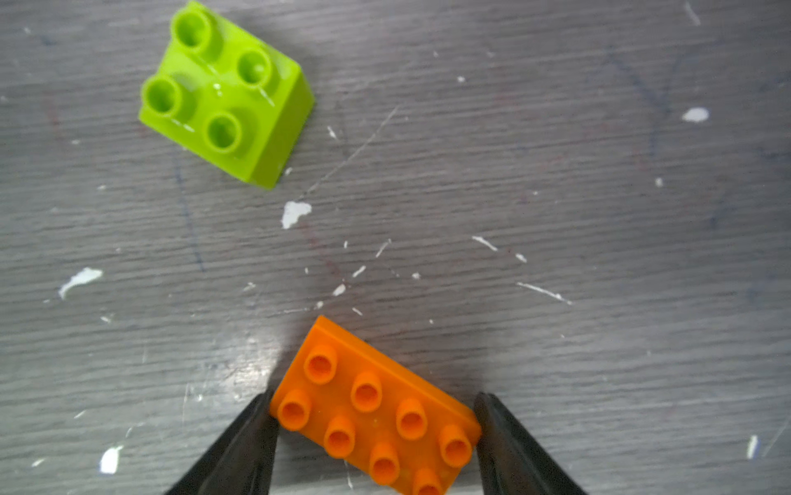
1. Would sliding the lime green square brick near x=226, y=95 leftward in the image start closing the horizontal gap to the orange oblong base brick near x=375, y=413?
no
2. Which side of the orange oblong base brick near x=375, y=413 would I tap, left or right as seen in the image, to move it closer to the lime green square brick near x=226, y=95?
right
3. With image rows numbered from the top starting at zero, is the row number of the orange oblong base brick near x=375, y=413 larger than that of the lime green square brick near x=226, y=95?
yes
